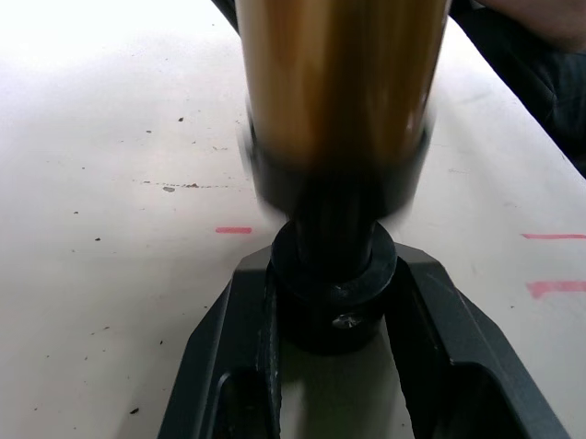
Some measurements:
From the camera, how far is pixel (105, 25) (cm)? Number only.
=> 22.9
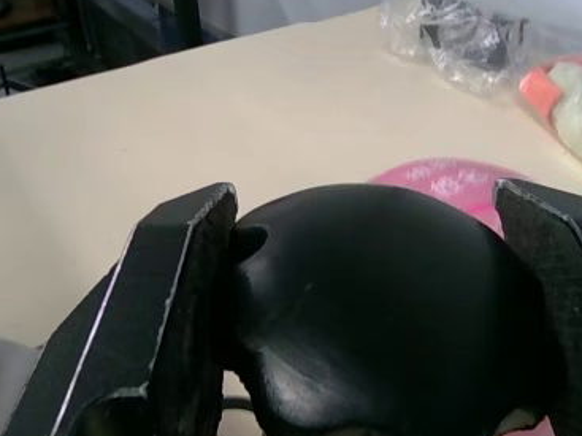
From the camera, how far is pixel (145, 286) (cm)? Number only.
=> 6.8
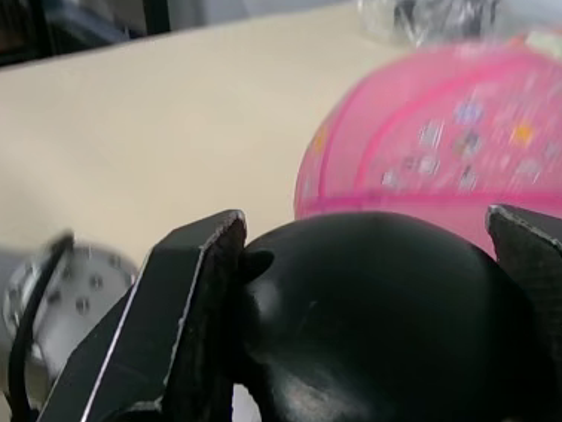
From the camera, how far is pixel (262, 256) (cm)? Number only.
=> 8.8
